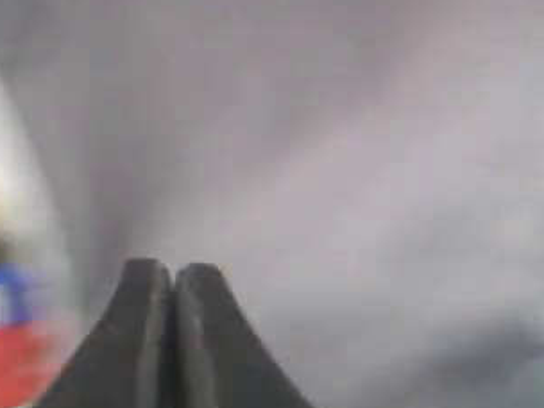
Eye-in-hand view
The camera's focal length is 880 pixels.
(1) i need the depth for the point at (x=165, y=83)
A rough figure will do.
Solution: Around 25 cm
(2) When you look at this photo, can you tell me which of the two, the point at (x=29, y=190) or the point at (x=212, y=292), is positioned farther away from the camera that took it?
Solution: The point at (x=29, y=190)
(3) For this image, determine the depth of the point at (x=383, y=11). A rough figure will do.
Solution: Around 27 cm
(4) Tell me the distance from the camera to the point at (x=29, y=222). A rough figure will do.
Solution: Around 24 cm
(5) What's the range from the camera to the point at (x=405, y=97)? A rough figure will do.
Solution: Around 27 cm
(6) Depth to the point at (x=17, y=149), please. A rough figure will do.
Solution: Around 24 cm
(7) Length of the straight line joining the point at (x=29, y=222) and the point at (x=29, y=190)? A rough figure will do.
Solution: Around 1 cm
